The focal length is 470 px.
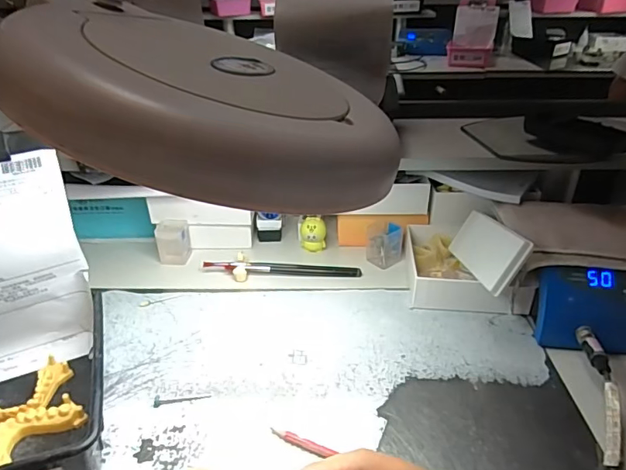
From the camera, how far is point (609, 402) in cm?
38.8

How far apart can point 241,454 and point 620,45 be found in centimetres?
223.8

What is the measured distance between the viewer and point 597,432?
380 millimetres

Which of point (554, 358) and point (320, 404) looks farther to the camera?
point (554, 358)

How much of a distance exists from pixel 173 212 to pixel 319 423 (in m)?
0.339

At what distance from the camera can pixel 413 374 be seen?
0.435 m

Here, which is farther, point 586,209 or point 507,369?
point 586,209

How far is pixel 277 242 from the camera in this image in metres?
0.652

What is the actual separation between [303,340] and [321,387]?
6.2 cm

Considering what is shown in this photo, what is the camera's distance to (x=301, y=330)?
0.489 metres

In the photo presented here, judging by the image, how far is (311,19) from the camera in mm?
591

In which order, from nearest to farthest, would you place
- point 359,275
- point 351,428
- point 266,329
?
1. point 351,428
2. point 266,329
3. point 359,275

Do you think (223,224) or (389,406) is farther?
(223,224)

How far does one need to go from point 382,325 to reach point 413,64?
4.727ft

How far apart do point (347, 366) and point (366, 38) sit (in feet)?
1.320

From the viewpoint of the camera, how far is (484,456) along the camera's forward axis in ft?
1.185

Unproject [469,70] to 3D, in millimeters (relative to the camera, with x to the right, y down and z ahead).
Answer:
(555, -582, 1666)

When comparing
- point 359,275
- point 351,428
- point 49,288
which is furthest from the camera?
point 359,275

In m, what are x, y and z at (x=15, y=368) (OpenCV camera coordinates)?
(-0.279, 0.124, 0.439)

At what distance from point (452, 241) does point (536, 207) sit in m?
0.102

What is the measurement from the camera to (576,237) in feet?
1.575

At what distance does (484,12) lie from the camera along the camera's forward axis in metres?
1.698

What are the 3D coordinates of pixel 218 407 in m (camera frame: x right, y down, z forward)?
(-0.082, 0.149, 0.406)
